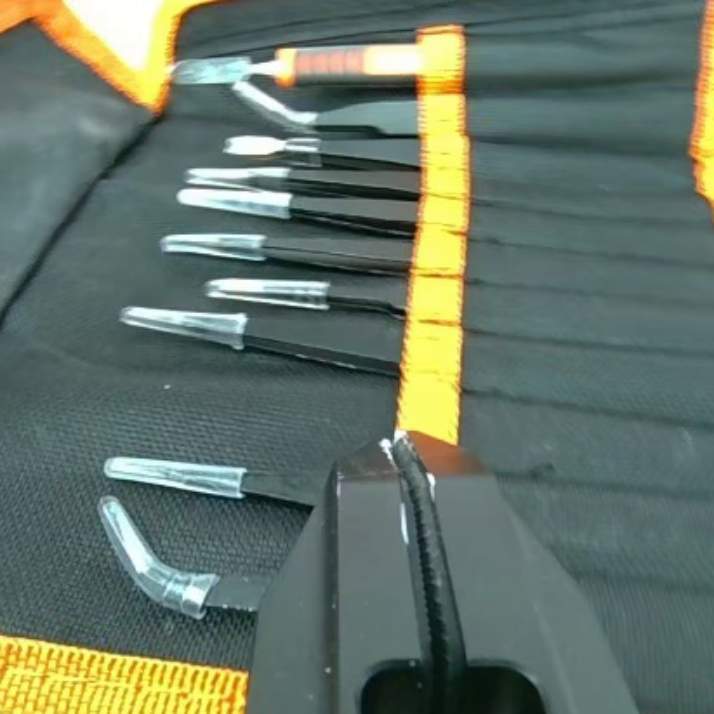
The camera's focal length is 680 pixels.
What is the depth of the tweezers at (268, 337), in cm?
13.9
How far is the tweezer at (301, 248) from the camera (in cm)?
16.0
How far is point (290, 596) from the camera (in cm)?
6.5
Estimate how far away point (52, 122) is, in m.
0.186
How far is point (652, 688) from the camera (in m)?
0.091
